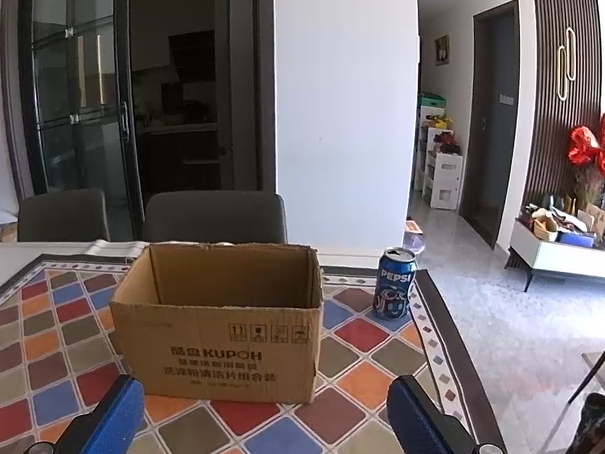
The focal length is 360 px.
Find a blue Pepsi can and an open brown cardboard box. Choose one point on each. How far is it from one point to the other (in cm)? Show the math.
Blue Pepsi can: pixel (396, 285), depth ≈ 53.7 cm
Open brown cardboard box: pixel (219, 325), depth ≈ 36.1 cm
Gap across the image ≈ 25.6 cm
Depth gap = 53.7 - 36.1 = 17.6 cm
Straight-line distance = √(gap across the image² + depth gap²) = √(25.6² + 17.6²) = 31.1 cm
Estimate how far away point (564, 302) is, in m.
1.82
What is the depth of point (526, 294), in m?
1.93
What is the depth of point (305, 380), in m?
0.40
